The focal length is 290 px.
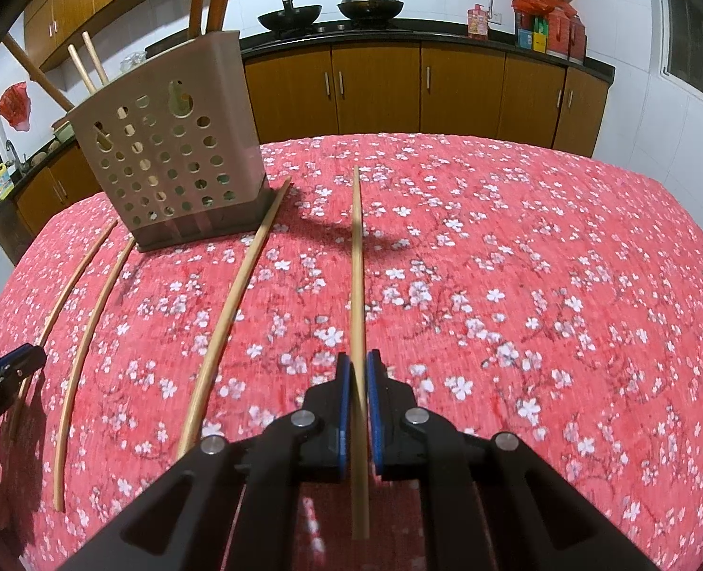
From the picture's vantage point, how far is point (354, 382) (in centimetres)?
11.6

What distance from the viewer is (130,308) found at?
166mm

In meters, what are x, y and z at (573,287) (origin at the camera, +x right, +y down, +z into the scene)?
(0.145, 0.000, 0.150)

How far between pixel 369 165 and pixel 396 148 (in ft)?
0.170

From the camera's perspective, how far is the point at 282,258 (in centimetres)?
18.4

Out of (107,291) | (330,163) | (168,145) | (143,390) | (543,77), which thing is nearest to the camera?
(143,390)

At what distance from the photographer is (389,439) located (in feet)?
0.236

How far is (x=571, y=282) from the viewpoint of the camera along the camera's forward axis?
0.153m

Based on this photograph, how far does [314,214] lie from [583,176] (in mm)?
326

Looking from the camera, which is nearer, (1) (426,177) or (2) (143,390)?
(2) (143,390)

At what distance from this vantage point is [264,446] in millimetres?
66

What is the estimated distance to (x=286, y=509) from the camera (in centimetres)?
4.7

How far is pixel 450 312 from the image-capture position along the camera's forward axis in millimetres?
147

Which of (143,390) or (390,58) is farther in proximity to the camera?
(390,58)

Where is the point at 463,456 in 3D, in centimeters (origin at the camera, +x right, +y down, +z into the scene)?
(2.8, 4.3, 6.1)

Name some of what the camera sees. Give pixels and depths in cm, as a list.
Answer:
- beige perforated utensil holder (170,153): 15.1 cm
- round table (549,267): 16.3 cm

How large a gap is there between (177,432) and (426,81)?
142.2 cm

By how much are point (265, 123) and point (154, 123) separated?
1.252 meters
